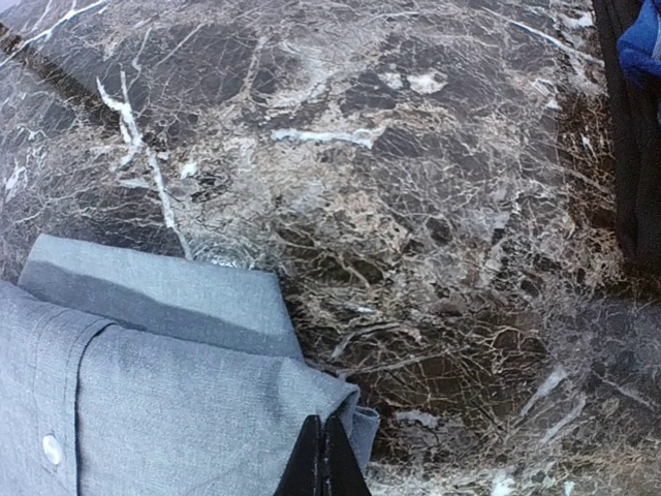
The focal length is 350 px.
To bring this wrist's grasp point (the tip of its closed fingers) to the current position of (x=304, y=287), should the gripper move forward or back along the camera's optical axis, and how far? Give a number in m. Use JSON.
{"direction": "forward", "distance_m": 0.034}

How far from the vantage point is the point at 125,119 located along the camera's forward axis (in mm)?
162

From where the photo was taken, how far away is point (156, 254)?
135 mm

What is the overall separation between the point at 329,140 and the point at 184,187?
0.066 meters

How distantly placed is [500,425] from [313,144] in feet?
0.422

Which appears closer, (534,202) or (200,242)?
(534,202)

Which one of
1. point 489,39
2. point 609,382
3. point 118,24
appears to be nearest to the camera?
point 609,382

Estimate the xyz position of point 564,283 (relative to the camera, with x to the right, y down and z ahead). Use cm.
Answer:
(9.0, 1.3, 10.9)

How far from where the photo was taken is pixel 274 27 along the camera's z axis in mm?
154

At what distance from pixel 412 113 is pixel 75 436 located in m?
0.189

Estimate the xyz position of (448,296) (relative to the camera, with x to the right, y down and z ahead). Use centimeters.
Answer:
(4.4, 1.6, 11.7)

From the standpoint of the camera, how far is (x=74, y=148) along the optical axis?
0.168 meters

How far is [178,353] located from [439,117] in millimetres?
130

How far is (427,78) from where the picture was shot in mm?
133

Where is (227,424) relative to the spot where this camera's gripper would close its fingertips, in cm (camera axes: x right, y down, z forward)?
(-2.9, 0.1, 0.3)

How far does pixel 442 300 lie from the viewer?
0.117 metres

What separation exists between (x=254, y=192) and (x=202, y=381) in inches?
2.93

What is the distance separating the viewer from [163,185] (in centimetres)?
14.8

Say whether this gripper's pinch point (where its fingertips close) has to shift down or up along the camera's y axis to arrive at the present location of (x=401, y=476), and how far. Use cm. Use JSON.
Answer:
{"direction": "down", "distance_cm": 3.1}

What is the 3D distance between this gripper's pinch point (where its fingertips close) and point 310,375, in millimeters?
17

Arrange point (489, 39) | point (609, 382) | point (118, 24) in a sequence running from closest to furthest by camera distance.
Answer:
point (609, 382), point (489, 39), point (118, 24)

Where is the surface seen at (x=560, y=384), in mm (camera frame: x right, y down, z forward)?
(88, 50, 103)

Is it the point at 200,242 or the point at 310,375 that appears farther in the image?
the point at 200,242

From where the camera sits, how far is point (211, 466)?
3.74 inches

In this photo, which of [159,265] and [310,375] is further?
[159,265]

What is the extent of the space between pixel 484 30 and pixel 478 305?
125 mm

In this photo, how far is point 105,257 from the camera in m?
0.139
